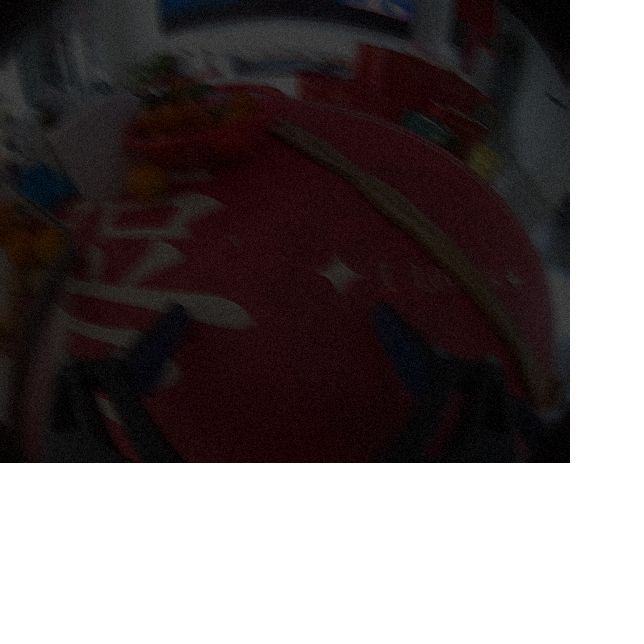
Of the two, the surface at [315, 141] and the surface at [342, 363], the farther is the surface at [315, 141].
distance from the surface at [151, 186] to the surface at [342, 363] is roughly 0.18 m
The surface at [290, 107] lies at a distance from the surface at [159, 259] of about 0.29 m.
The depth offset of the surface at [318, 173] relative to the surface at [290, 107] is -0.11 m.
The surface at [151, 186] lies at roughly 0.15 m from the camera.
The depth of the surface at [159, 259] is 0.13 m.
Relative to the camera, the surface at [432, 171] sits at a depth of 0.20 m.
